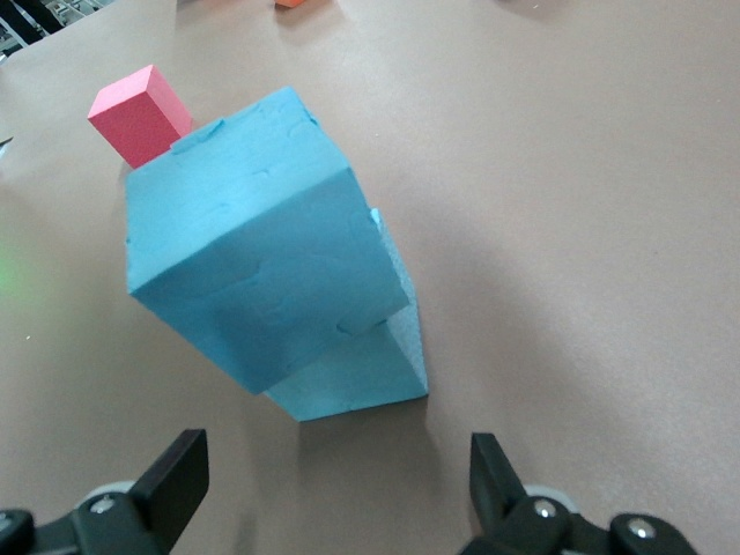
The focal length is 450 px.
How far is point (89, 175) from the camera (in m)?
0.46
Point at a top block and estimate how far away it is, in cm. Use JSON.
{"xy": [257, 268], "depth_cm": 11.3}
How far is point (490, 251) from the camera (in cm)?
23.0
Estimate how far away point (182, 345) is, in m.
0.26
